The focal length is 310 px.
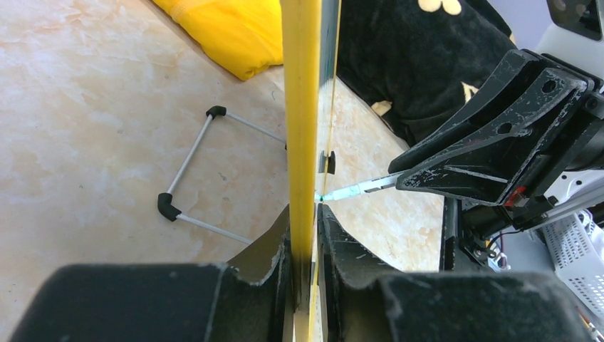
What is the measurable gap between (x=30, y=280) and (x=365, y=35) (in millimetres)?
591

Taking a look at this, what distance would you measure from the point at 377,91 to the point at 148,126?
0.486 meters

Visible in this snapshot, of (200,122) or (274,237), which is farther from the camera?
(200,122)

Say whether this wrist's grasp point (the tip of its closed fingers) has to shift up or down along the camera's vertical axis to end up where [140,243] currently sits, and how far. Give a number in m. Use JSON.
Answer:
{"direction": "down", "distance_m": 0.035}

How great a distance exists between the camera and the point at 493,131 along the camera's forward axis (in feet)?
0.663

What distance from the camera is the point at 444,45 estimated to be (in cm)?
58.3

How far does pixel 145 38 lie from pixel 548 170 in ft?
1.356

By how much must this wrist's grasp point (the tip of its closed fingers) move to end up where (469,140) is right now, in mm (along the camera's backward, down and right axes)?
(-61, -40, 111)

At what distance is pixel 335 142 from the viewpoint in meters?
0.487

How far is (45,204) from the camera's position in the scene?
207 millimetres

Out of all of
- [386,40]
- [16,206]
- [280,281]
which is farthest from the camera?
[386,40]

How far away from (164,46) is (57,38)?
108 mm

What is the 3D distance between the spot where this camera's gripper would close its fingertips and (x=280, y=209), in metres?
0.190

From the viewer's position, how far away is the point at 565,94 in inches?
6.94

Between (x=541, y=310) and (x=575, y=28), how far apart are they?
0.789 ft

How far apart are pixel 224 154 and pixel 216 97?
0.087 meters

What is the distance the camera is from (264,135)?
390mm

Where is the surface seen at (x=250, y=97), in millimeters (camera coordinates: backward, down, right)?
(-415, -98, -77)

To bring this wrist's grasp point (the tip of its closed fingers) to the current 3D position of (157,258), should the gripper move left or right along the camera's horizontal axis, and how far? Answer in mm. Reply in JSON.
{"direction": "left", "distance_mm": 114}

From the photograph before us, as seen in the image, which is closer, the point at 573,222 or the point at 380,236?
the point at 380,236

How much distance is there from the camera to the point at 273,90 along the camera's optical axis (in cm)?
46.1

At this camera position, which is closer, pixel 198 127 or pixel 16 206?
pixel 16 206

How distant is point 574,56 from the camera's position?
196mm

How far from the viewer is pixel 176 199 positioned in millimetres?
268

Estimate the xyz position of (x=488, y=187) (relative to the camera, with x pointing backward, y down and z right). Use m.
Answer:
(-0.231, 0.012, 0.137)

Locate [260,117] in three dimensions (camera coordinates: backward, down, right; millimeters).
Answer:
(-405, -71, -62)

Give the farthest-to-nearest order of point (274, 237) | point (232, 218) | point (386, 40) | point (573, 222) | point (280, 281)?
point (573, 222) > point (386, 40) > point (232, 218) > point (274, 237) > point (280, 281)
